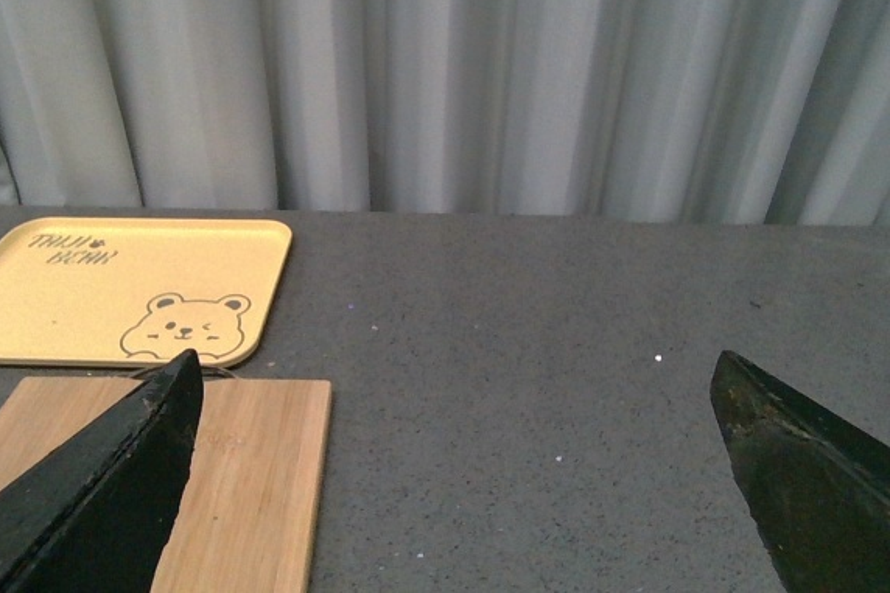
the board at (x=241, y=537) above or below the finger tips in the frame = below
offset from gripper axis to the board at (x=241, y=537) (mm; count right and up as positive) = (-97, -270)
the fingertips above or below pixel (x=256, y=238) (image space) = below
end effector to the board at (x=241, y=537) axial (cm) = 15
